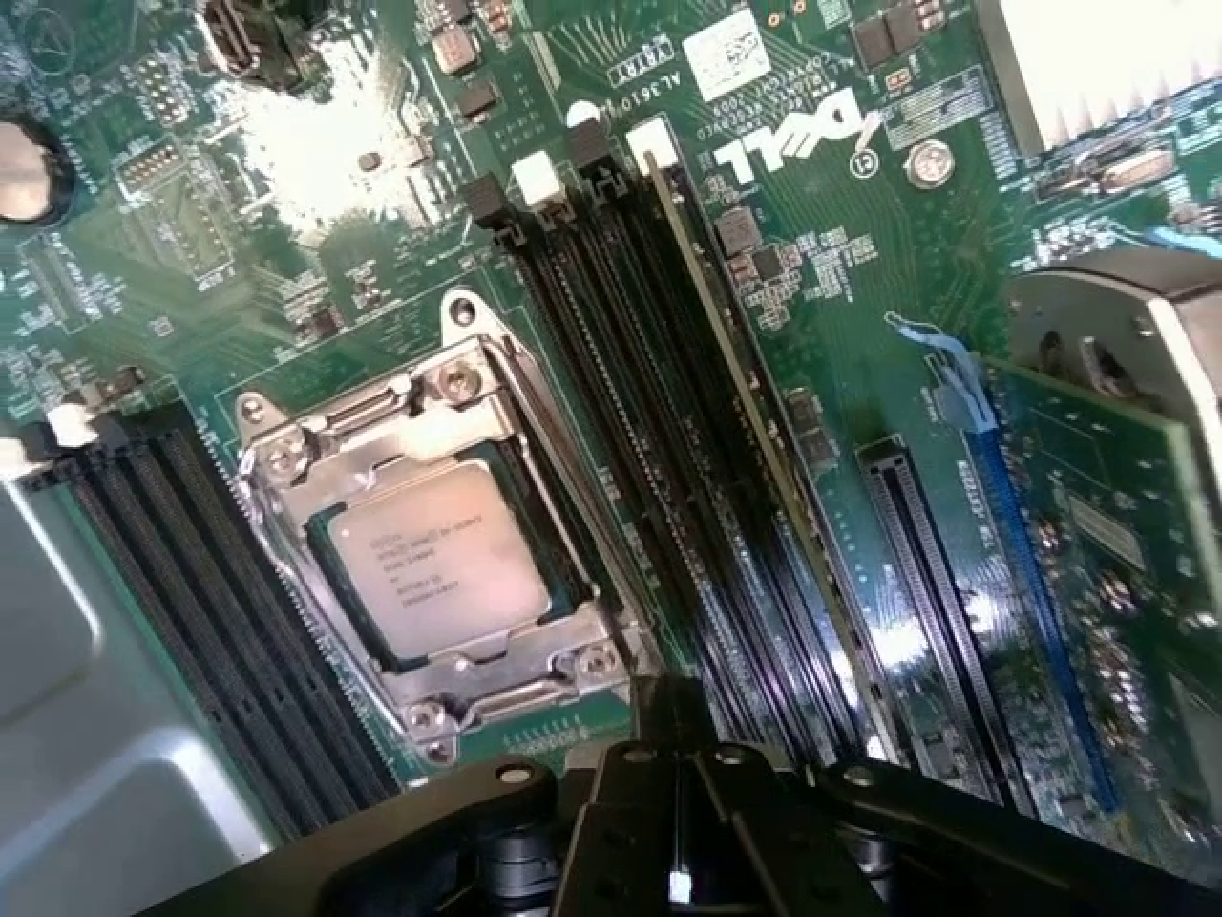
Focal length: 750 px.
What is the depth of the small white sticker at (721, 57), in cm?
13.0
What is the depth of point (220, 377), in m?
0.170
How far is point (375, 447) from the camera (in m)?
0.161
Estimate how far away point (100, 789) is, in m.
0.175
